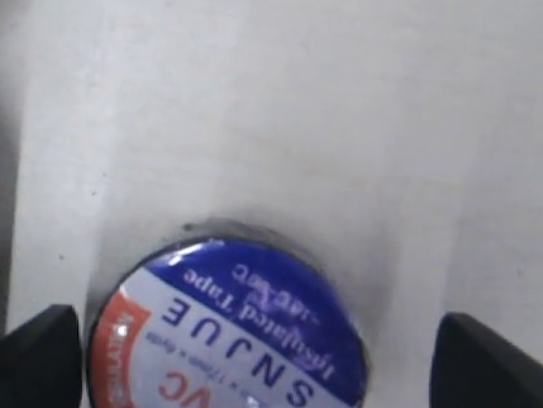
Is the tape roll at (225, 374) more distant from the camera than 7 centimetres? (Y/N)
Y
How far does the spot at pixel (379, 207) lie from the point of view of this shot? Roughly is fine. Write numbers in words.
thirteen centimetres
From the spot at pixel (379, 207), how far is the tape roll at (225, 374)? Roughly is fine. Write numbers in words.
five centimetres
Say whether the spot at pixel (138, 404) is located less than 7 centimetres from the camera that shot this. (Y/N)
N
So how far away from us is the spot at pixel (456, 110) in this picture? Roughly is fine. Write numbers in words.
thirteen centimetres
How far back from the lens is the spot at pixel (24, 62)? Roughly is fine. Write numbers in words.
twelve centimetres
Can you tell if the spot at pixel (475, 379) is closer to the camera than the spot at pixel (157, 190)? (Y/N)
Y
So how far is the spot at pixel (475, 379) from the spot at pixel (20, 138)? Roughly is fine. Write numbers in words.
ten centimetres
